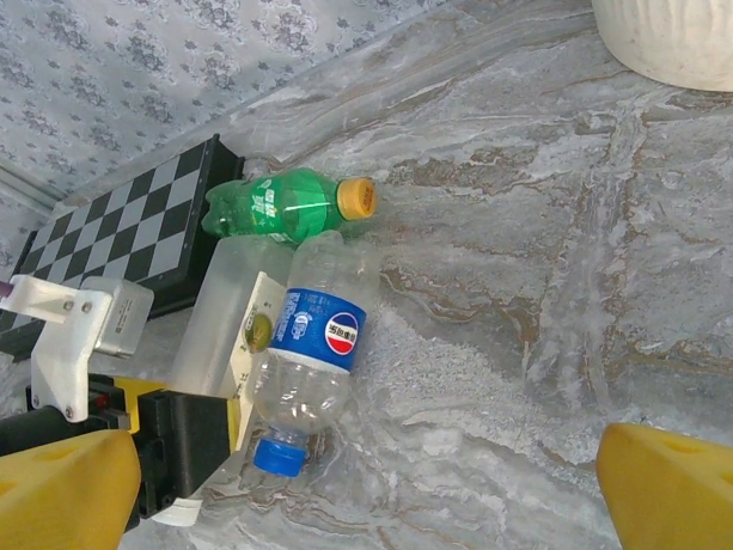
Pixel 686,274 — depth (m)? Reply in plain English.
Pixel 686,274 sits about 0.247 m away.

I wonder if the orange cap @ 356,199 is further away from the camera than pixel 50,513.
yep

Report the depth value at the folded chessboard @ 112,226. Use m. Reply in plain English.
I'd estimate 0.521 m.

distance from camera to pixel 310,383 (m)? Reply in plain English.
Roughly 0.285 m from the viewpoint.

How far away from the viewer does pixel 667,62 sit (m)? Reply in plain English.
It's 0.286 m away.

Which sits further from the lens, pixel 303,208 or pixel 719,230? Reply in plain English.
Pixel 303,208 is the more distant one.

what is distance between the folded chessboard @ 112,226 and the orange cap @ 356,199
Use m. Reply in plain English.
~0.333 m

